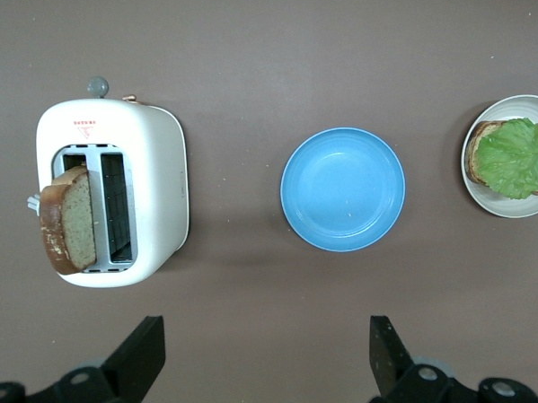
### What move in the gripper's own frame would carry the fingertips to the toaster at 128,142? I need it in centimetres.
left: 17.2 cm; up: 9.7 cm; forward: 23.4 cm

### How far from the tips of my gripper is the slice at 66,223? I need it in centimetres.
28.2 cm

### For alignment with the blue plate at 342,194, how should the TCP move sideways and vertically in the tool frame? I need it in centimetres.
right: 9.5 cm; up: 2.2 cm

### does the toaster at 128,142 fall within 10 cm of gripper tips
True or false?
false

